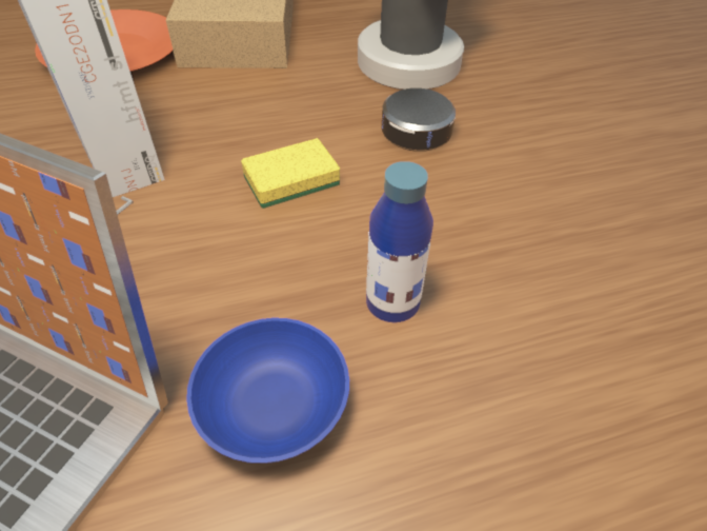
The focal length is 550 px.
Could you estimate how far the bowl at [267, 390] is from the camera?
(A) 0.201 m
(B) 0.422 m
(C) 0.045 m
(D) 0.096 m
(B)
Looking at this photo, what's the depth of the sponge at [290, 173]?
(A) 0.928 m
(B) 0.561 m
(B)
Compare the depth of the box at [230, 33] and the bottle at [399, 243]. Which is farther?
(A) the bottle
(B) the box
(B)
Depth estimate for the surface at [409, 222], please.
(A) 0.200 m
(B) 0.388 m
(B)
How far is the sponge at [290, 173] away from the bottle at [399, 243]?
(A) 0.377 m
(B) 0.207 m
(B)
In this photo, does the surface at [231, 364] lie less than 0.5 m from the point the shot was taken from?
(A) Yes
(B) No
(A)
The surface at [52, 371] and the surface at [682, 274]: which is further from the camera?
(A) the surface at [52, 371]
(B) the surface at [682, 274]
(B)
